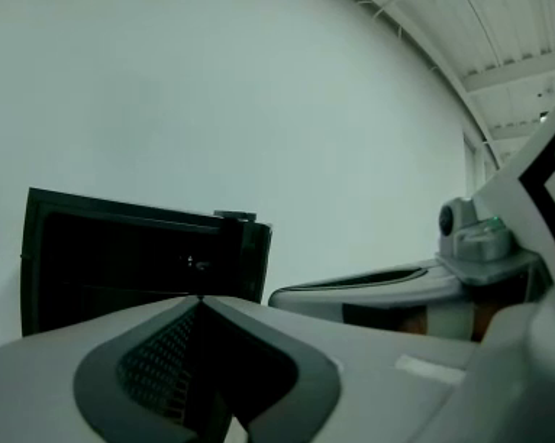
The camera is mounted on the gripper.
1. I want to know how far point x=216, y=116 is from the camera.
29.7 inches.
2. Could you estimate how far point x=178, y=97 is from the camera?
26.2 inches.
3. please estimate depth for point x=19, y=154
14.1 inches.
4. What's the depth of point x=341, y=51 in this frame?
45.0 inches.
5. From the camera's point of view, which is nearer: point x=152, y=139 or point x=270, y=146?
Point x=152, y=139.
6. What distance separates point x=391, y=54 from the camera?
59.0 inches.
